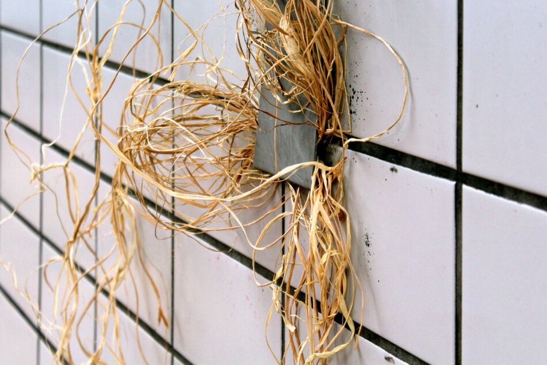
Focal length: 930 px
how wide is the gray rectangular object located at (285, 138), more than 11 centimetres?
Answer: no
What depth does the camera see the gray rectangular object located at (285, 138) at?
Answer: The gray rectangular object located at (285, 138) has a depth from the camera of 1.03 metres.
